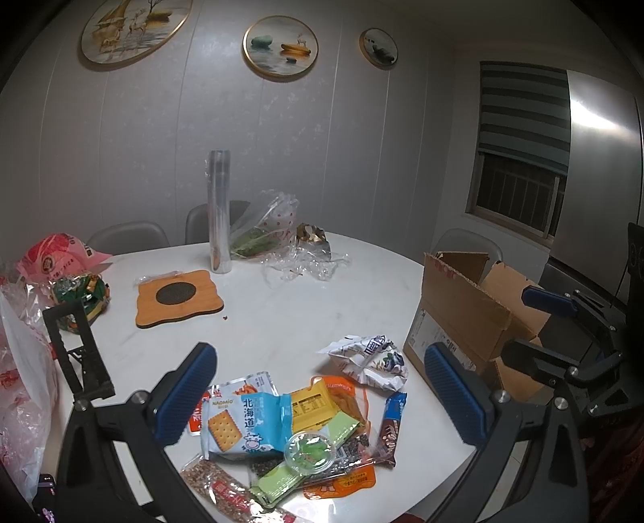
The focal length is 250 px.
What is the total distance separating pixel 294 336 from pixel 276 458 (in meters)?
0.23

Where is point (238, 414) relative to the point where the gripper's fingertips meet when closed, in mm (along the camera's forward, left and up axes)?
(81, 83, -111)

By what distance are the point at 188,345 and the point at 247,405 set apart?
192 millimetres

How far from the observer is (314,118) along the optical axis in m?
1.12

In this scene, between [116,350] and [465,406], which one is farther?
[116,350]

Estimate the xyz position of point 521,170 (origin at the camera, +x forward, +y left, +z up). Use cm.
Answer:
(131.6, -156.1, 79.2)

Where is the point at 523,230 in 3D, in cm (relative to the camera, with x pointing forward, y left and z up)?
(138.7, -154.4, 31.9)

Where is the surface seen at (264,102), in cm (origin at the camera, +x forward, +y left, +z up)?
(96.7, 27.1, 82.0)

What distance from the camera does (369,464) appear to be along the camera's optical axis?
196 mm

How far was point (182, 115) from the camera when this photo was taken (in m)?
0.81

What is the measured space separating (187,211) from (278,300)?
82.6cm

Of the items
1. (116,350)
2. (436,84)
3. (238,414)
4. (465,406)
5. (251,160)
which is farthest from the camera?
(436,84)

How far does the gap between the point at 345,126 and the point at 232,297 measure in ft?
3.93

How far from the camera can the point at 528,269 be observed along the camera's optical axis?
4.460ft

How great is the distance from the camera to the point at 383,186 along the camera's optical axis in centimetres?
155.1

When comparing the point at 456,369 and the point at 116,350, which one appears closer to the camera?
the point at 456,369

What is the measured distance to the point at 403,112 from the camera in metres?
1.35

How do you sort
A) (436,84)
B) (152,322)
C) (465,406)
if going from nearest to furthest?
(465,406), (152,322), (436,84)

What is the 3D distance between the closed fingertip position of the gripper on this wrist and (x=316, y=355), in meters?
0.26

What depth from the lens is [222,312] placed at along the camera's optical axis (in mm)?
444

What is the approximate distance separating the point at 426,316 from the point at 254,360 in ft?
0.86

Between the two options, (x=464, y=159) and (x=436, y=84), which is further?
(x=464, y=159)

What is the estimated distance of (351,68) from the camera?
1.05m

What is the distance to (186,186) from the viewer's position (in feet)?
3.18

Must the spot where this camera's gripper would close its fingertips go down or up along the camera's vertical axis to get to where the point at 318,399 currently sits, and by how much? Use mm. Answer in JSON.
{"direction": "down", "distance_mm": 118}

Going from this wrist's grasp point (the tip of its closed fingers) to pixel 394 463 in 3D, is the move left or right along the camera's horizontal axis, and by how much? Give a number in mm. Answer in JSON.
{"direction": "right", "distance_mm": 83}

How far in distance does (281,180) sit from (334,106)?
1.720ft
